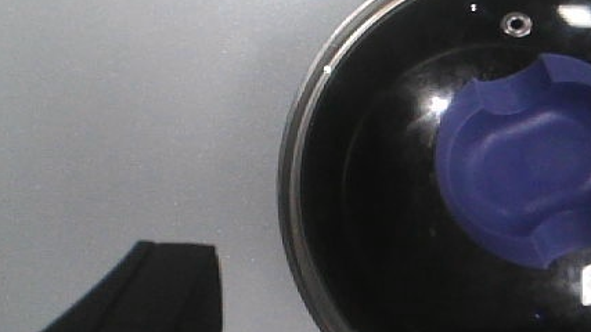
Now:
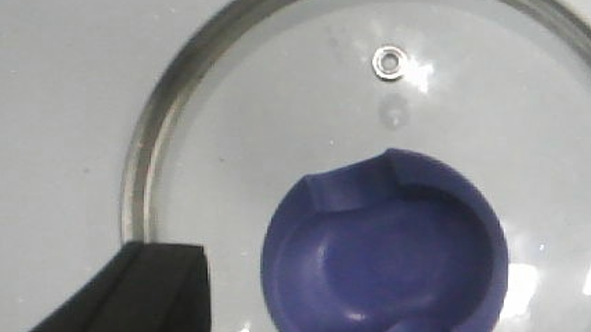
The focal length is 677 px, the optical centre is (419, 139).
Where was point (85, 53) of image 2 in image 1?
out of view
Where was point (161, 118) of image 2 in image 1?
out of view
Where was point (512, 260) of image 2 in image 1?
out of view
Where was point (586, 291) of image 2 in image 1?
out of view
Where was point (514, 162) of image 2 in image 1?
hidden
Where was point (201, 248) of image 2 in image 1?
on the gripper
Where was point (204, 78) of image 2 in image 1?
out of view
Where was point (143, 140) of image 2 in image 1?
out of view
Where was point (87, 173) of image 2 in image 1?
out of view
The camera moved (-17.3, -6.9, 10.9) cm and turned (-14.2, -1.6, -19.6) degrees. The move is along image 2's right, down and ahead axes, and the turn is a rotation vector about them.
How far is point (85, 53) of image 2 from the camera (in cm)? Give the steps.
Same point in image 1: out of view, so can't triangulate
Depth by eye ≈ 22.1 cm
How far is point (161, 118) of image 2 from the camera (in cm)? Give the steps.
Same point in image 1: out of view, so can't triangulate
Depth by eye ≈ 21.9 cm
